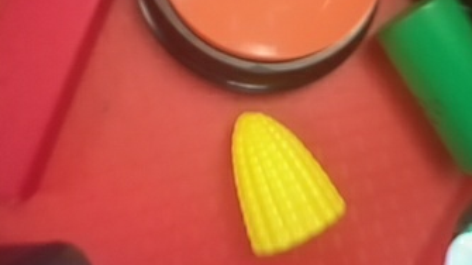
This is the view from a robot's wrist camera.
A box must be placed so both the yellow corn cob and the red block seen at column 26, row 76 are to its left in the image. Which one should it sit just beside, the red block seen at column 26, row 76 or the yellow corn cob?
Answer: The yellow corn cob
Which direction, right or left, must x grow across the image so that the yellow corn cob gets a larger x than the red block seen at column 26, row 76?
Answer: Right
